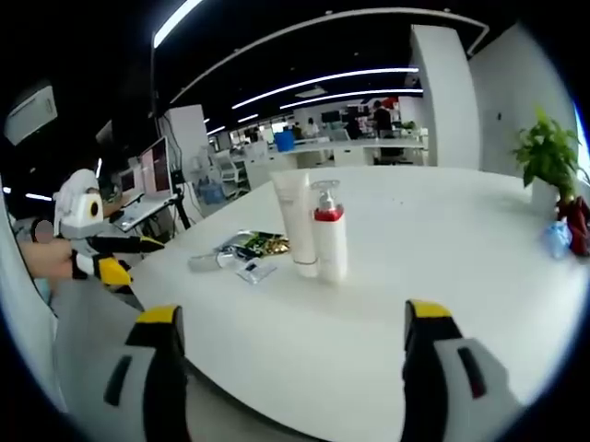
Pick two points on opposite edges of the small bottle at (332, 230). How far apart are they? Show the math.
Real size ≈ 4.5 cm
Endpoints: (314, 232), (345, 230)
Apparent size = √((345 - 314)² + (232 - 230)²) = 31 px
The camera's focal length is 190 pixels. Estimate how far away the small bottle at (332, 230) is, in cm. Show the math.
Depth = focal length × real size / apparent size = 190 × 4.5 / 31 = 27.6 cm
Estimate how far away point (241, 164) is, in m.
3.392
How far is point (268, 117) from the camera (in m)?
5.125
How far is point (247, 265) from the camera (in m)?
0.392
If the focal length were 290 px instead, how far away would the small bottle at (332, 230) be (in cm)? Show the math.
Depth = focal length × real size / apparent size = 290 × 4.5 / 31 = 42.1 cm
